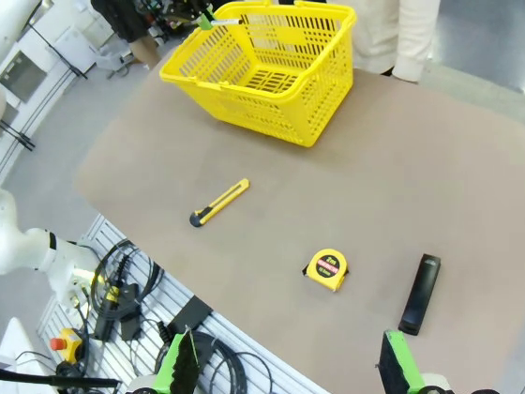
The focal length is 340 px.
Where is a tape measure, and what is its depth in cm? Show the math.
Location: (328, 267)
Edge pixels: (312, 258), (344, 276)
Apparent size = √((344 - 312)² + (276 - 258)²) = 37 px
Actual size ≈ 6.0 cm
Depth = focal length · actual size / apparent size = 340 · 6.0 / 37 = 55.1 cm
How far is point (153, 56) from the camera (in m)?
2.186
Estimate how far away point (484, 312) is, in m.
0.449
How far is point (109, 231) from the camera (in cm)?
97.1
